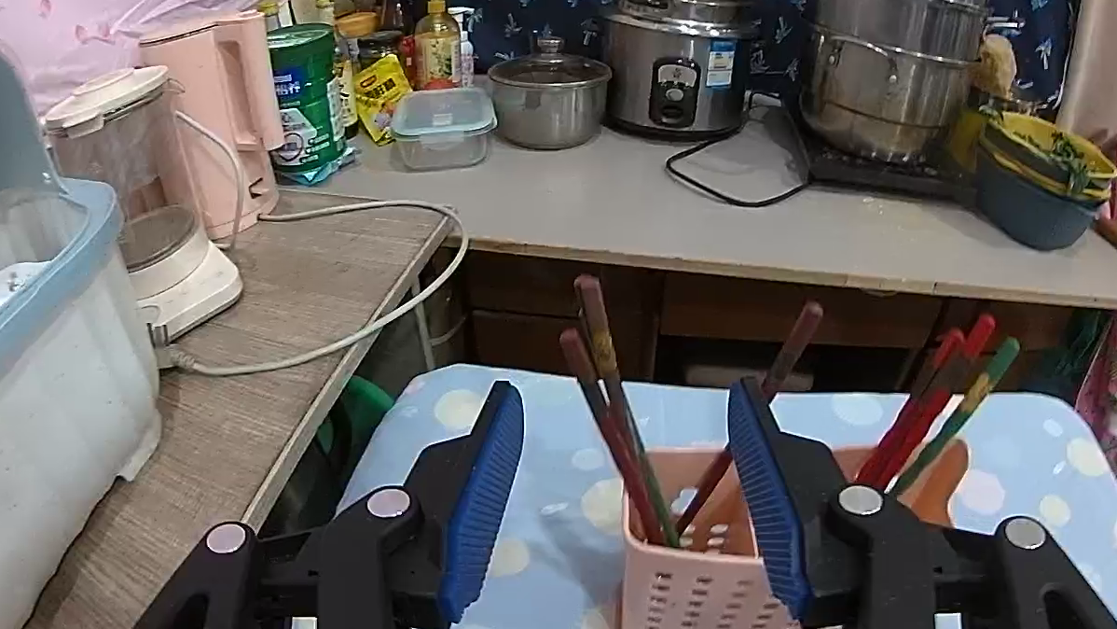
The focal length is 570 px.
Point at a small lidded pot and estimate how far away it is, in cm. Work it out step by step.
Pixel: (547, 97)
Edge pixels: (489, 94), (606, 94)
Size in pixels = 606 - 489 = 117 px
Actual size ≈ 17.5 cm
Distance from the camera = focal length × actual size / size in pixels = 570 × 17.5 / 117 = 85.3 cm
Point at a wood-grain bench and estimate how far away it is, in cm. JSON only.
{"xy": [295, 309], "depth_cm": 45.9}
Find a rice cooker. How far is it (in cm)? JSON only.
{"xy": [676, 56], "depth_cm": 81.5}
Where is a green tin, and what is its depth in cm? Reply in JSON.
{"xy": [308, 102], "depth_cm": 66.5}
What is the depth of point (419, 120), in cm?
76.0
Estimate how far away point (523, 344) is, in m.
0.86
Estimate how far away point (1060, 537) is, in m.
0.33
